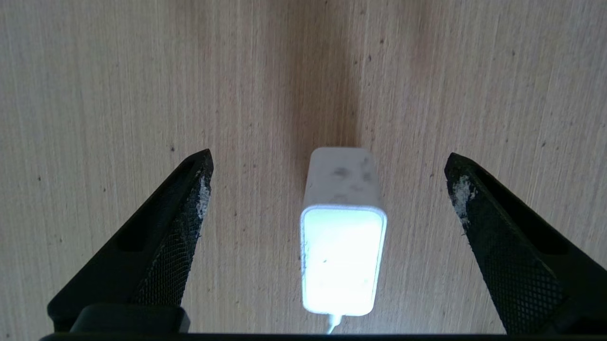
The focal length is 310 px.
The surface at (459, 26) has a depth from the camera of 13.8 cm.
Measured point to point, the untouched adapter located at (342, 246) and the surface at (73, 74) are 15.7 cm apart.
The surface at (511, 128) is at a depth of 14.6 cm.
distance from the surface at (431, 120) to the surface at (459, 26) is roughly 4.3 cm
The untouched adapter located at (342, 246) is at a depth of 9.9 cm.
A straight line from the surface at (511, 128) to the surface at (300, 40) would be 10.8 cm long.
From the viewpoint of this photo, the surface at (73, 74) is 15.4 cm away.
